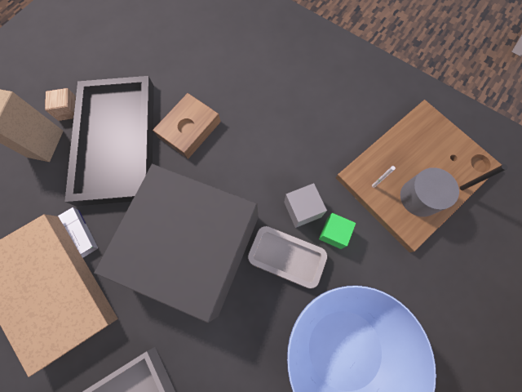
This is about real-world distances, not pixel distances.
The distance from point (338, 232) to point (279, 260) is 7.3cm.
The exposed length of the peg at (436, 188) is 3.5cm.
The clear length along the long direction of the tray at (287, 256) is 7.0cm.
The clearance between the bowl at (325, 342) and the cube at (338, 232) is 4.6cm.
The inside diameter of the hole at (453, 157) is 0.9cm.
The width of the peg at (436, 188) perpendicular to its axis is 4.6cm.
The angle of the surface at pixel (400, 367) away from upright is 35°.
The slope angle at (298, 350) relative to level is 54°.
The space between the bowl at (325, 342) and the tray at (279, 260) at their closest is 1.9cm.
